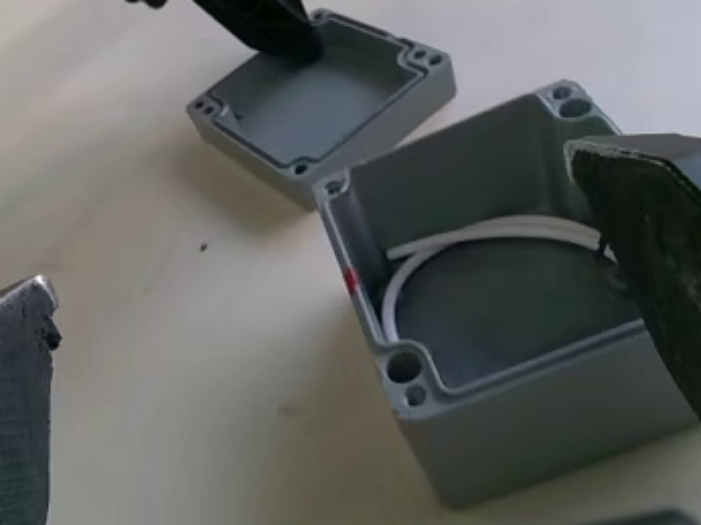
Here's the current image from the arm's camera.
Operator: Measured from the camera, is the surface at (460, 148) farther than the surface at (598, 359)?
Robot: yes
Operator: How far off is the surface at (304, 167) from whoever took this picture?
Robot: roughly 0.278 m
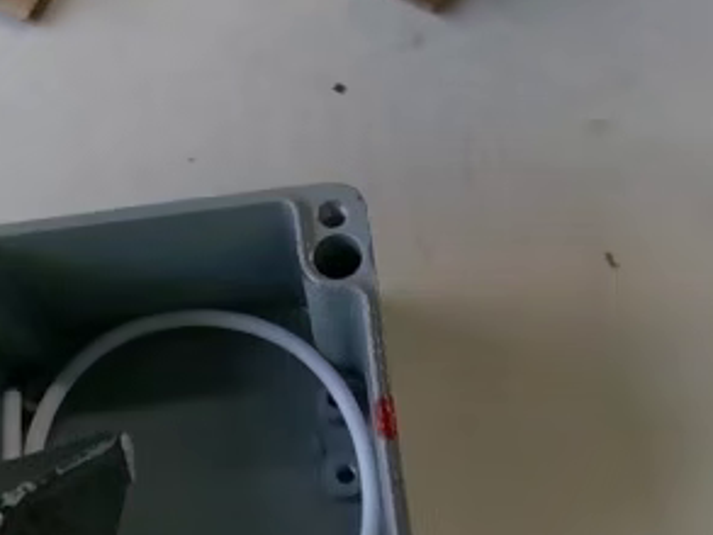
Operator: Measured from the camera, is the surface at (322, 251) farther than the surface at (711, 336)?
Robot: no
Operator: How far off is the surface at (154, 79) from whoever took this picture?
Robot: roughly 0.209 m
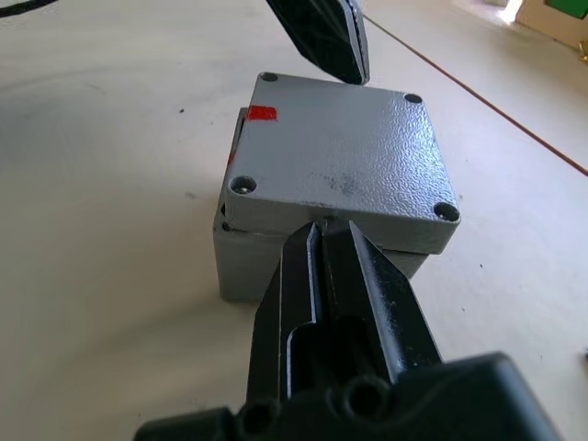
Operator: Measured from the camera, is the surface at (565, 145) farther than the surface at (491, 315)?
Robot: yes
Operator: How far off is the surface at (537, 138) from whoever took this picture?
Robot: roughly 0.253 m
